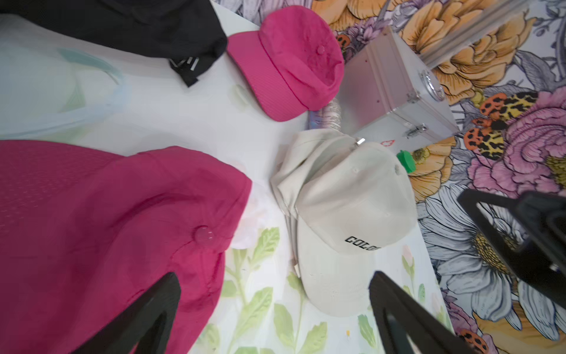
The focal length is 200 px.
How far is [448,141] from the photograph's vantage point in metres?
0.566

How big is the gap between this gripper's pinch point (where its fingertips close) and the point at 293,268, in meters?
0.198

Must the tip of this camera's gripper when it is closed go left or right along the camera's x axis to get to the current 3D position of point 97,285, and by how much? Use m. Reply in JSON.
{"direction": "left", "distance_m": 0.125}

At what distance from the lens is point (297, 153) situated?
0.290 meters

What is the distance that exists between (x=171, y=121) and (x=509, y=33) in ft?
2.559

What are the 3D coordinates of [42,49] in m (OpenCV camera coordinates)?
(-0.228, -0.111, 0.192)

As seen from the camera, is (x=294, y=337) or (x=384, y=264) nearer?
(x=294, y=337)

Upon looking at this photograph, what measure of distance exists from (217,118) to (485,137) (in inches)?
25.93

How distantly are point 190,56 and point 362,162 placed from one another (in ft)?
0.799

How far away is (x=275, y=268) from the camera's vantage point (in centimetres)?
26.2

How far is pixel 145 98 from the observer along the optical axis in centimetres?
23.5

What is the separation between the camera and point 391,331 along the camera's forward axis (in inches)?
3.31

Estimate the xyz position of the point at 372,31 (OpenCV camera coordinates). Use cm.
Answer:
(23.7, -32.5, 49.1)

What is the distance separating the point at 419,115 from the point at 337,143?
0.642 ft

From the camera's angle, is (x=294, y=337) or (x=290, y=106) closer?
(x=294, y=337)

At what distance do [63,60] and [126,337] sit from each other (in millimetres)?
267

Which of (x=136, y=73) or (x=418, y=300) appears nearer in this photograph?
(x=136, y=73)

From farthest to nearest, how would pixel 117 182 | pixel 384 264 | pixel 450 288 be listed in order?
pixel 450 288
pixel 384 264
pixel 117 182

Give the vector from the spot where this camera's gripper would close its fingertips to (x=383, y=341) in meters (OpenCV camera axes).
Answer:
(0.048, 0.021, -0.007)

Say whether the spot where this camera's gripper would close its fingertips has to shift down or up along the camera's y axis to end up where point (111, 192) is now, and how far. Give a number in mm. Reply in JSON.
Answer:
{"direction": "up", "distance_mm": 34}

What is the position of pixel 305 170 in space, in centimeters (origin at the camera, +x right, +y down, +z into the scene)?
(4.0, 0.0, 28.0)

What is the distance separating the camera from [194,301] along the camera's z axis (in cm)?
17.2

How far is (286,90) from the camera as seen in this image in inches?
13.87

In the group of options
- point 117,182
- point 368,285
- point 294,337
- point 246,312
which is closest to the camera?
point 117,182

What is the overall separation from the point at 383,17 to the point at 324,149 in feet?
1.272

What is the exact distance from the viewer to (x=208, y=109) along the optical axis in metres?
0.280

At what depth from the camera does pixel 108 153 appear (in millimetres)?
195
